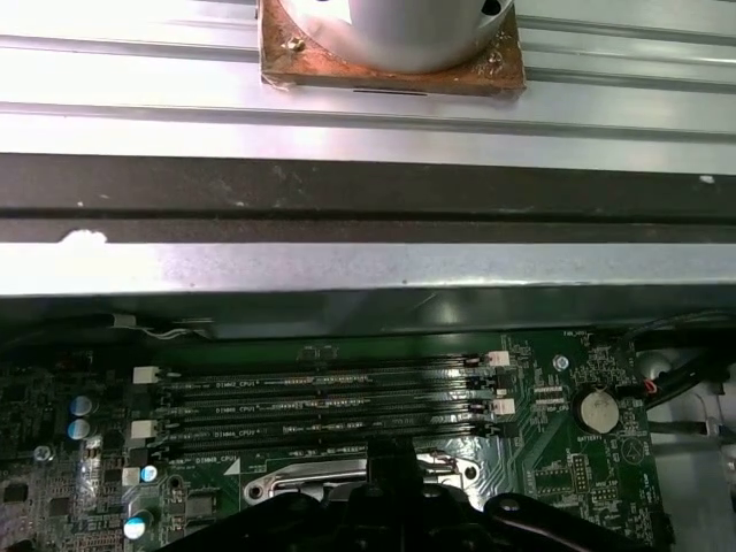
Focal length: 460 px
How far is the spot at (527, 30) from where the picture was taken? Roughly is fine. Don't use digits.
Twenty-nine centimetres.

Report the depth value at the spot at (472, 406). Roughly is fine. Don't use digits.
Twenty-one centimetres.

The spot at (189, 110) nearer to the lens than the spot at (395, 416)?
Nope.

Is the spot at (513, 114) more distant from the camera than 40 centimetres?
Nope.

I'd like the distance from the camera to the spot at (68, 335). Roughly is fine. Don't use digits.
Seventeen centimetres.

How far away does the spot at (92, 365) sit from the point where this was shot? Roughly is fine. Don't use digits.
Nineteen centimetres.

